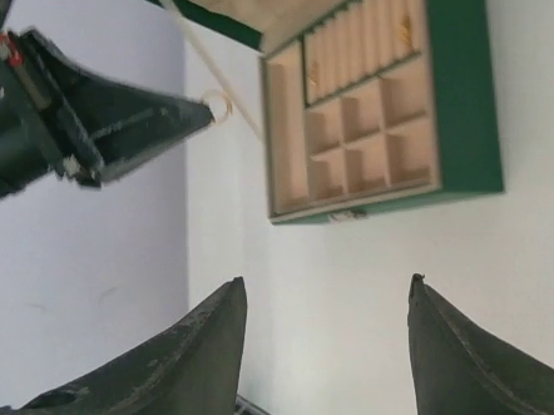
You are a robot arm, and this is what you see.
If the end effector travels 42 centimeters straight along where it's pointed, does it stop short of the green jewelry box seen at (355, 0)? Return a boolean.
False
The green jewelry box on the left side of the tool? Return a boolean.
False
